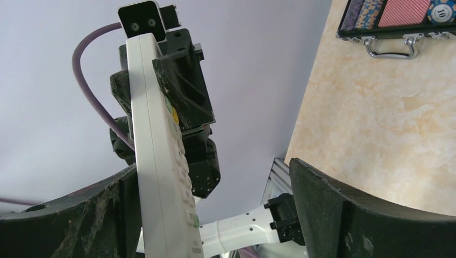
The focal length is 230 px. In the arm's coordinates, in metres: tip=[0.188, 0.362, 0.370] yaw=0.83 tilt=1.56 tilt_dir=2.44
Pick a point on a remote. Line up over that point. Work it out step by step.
Remote: pixel (161, 161)
Where the gripper would land: (221, 162)
Error right in the picture ≈ 0.018 m (measured parallel to the ground, though from here the point appears left of the landing spot)
Error up in the picture ≈ -0.016 m
Picture right, in the arm's axes = (cos(yaw), sin(yaw)) = (cos(0.83), sin(0.83)) = (0.675, 0.738)
Picture up, in the arm's axes = (-sin(yaw), cos(yaw)) = (-0.738, 0.675)
Move = error right * picture right + error up * picture up = 0.018 * (0.675, 0.738) + (-0.016) * (-0.738, 0.675) = (0.024, 0.002) m
Target = tip + move = (0.188, 0.362) + (0.024, 0.002) = (0.212, 0.364) m
Distance to move = sqrt(0.024^2 + 0.002^2) = 0.024 m
Already lined up (within 0.02 m)? 0.024 >= 0.02, so no
